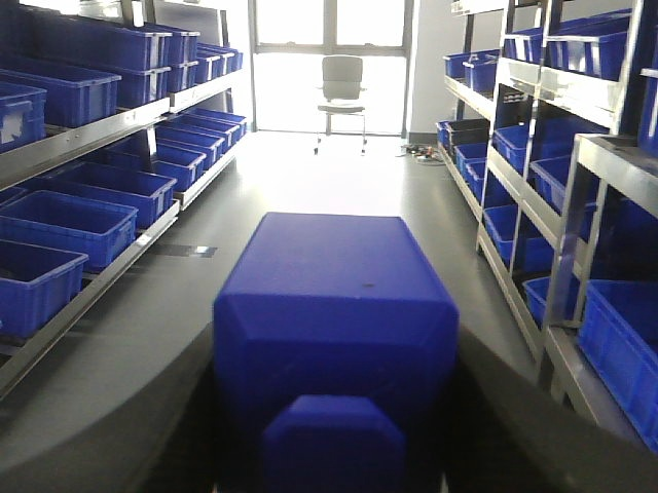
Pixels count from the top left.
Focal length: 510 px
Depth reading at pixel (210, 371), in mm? 92
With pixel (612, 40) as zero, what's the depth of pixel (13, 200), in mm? 737
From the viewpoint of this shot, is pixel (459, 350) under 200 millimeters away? yes
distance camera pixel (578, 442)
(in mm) 68
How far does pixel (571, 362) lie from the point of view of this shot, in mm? 1190
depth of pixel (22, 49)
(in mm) 2124
